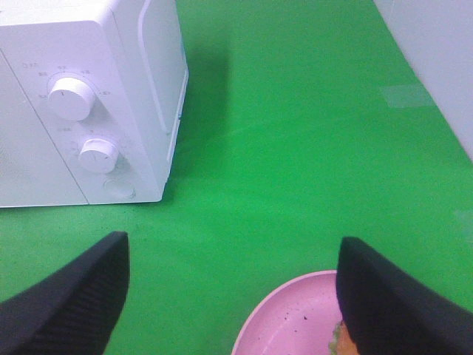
Query: If I want the jaws centered on the pink speckled plate @ (288, 319) vertically in the wrist view, how far up or down do I go? A rough figure will do. Tell me briefly.
Result: You need 7in down.
Query: what depth is the pink speckled plate @ (288, 319) at
A rough figure will do. Tell me briefly.
Result: I'd estimate 14in.
Query: lateral delta fingertips to the pink speckled plate @ (288, 319)
A rough figure will do. Tell me briefly.
Result: Looks like 2in to the right.
